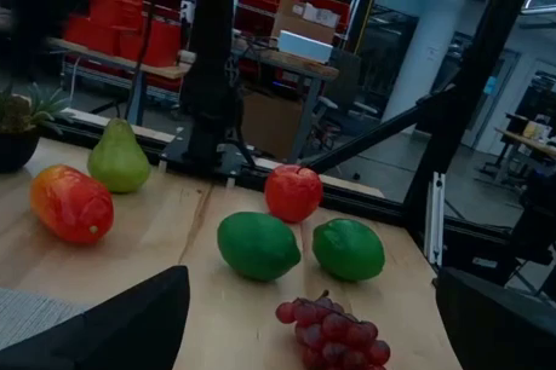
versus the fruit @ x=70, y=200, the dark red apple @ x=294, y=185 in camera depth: farther
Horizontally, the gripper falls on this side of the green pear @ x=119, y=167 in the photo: right
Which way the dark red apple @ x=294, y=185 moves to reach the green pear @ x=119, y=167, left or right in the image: left.
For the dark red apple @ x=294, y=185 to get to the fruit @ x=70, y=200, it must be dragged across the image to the left.
